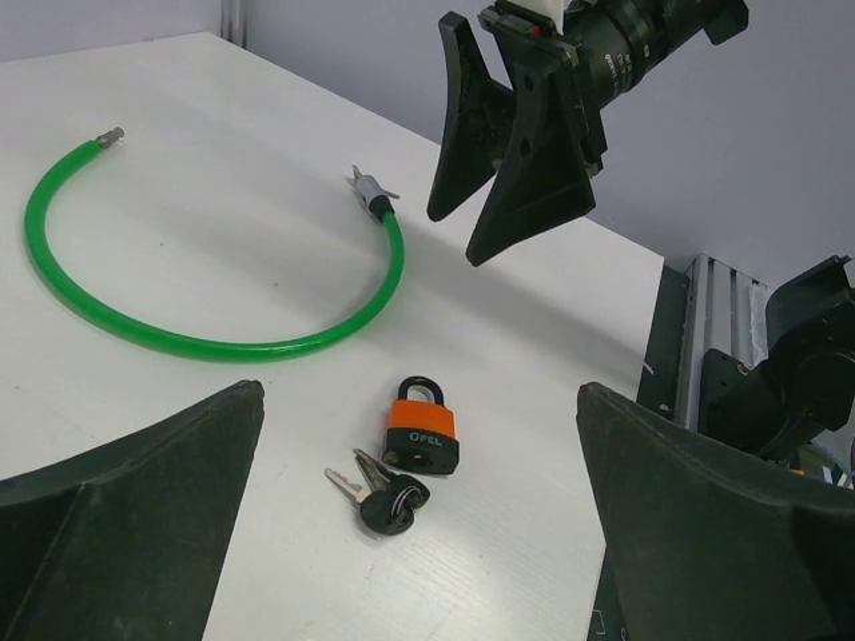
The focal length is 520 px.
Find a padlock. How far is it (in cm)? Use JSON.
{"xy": [422, 446], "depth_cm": 30.7}
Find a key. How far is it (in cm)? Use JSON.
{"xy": [376, 504], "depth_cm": 28.6}
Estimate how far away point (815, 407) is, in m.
0.344
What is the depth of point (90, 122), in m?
0.489
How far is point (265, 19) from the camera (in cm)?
73.9
